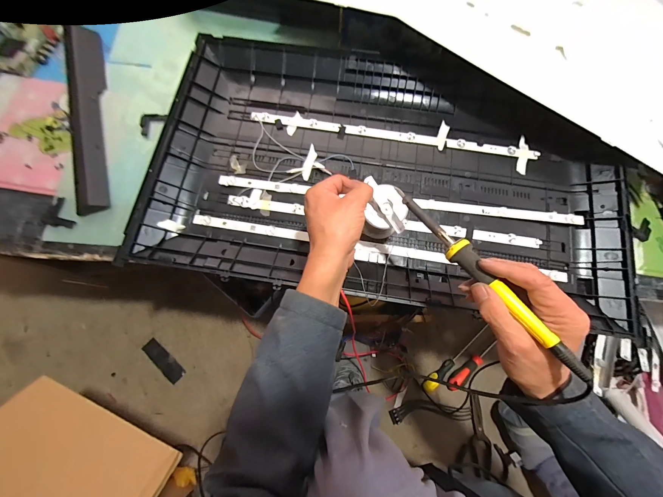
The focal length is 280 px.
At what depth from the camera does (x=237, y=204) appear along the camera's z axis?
1.466 feet

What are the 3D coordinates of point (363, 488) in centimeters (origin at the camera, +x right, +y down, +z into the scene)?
(2.4, 18.0, 20.9)

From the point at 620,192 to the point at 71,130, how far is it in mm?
878

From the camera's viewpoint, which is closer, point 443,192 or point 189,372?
point 443,192

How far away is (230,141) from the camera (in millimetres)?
481

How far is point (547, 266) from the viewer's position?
43.0 cm

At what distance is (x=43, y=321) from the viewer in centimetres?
65.6

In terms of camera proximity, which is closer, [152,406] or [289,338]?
[289,338]

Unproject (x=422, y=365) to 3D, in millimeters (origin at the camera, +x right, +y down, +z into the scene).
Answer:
(221, 283, 676)

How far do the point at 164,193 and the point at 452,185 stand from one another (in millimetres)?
457

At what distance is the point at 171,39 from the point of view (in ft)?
1.776

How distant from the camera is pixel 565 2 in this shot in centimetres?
51.0

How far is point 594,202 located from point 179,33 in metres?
0.798

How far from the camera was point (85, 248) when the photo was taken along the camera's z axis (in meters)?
0.425

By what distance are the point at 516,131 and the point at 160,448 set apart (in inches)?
28.95

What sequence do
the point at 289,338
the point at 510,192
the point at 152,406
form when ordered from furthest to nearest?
the point at 152,406
the point at 510,192
the point at 289,338

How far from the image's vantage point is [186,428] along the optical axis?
600 millimetres

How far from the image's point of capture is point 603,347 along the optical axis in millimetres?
611

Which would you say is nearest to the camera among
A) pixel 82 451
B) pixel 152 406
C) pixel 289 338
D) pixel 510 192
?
pixel 289 338

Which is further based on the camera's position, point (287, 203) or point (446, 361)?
point (446, 361)

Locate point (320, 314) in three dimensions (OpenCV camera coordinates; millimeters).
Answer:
(-11, 67, 283)

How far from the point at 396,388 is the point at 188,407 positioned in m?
0.469

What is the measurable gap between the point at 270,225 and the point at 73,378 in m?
0.613
